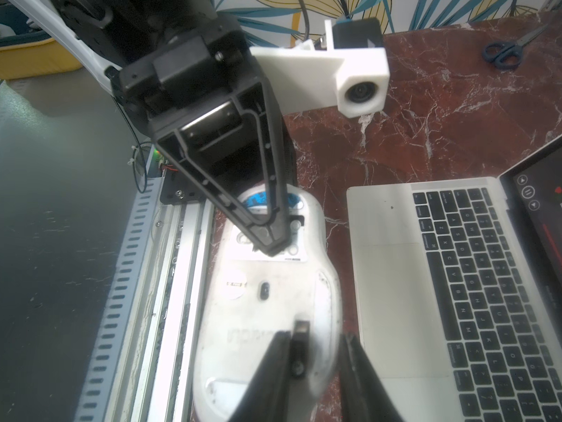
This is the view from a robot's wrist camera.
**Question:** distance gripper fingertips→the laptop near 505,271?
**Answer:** Around 29.7 centimeters

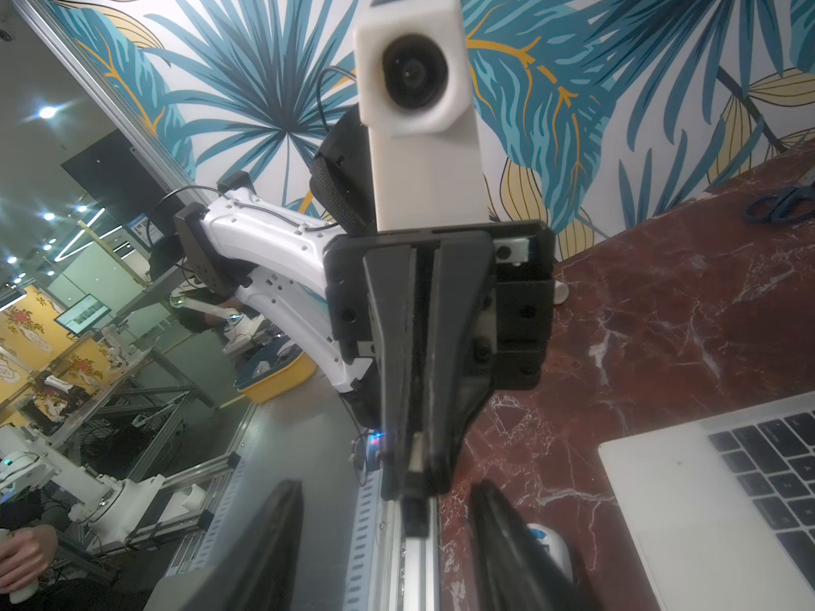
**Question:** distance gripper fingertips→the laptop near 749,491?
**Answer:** Around 37.1 centimeters

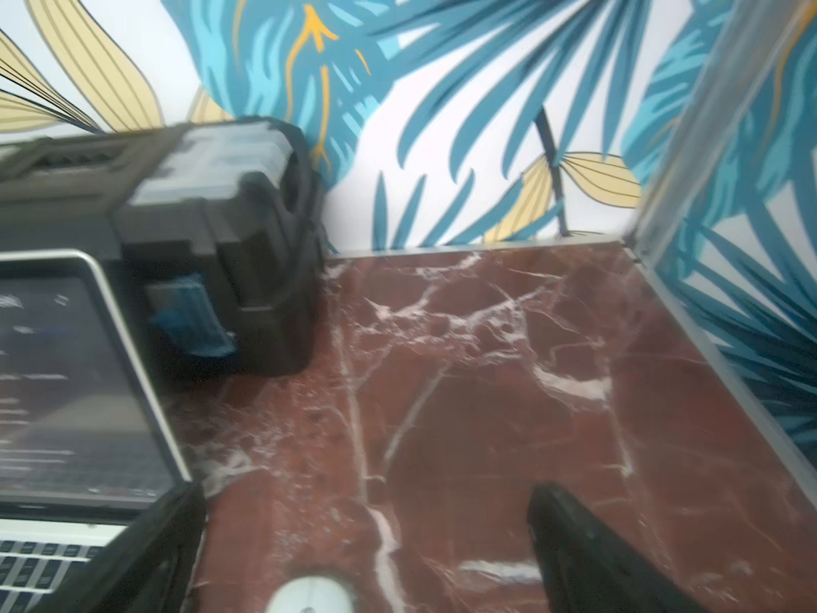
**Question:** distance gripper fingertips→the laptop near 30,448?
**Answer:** Around 29.0 centimeters

